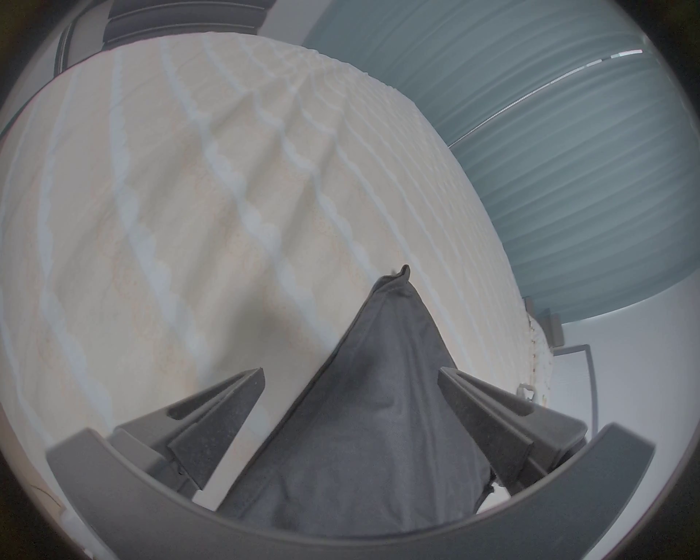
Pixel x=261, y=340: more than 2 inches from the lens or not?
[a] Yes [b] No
[a]
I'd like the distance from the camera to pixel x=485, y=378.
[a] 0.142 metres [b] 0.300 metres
[b]
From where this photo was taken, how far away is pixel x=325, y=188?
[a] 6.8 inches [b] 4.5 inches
[a]
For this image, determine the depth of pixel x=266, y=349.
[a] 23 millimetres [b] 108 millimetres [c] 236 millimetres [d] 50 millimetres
[b]
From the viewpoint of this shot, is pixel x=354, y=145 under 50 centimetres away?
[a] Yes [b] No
[a]
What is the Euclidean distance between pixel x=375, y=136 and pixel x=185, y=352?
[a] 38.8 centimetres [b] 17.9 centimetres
[a]
